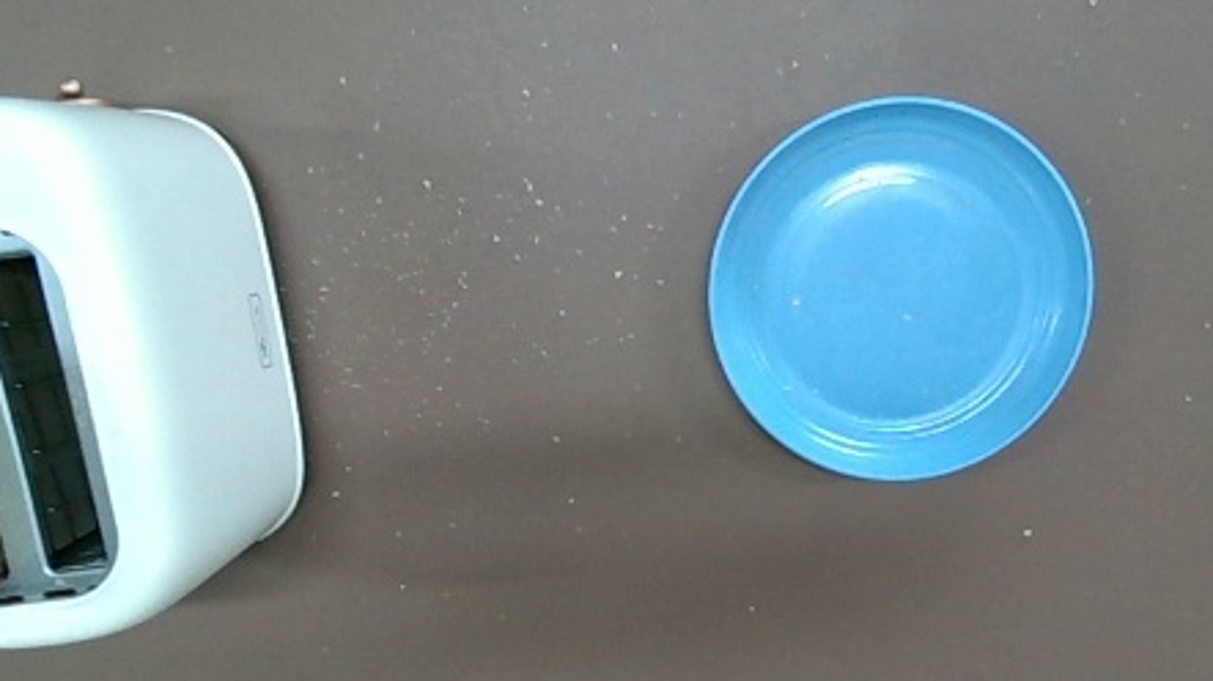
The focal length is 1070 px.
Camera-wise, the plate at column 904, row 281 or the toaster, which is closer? The toaster.
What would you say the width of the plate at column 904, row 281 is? Approximately 19.8 centimetres.
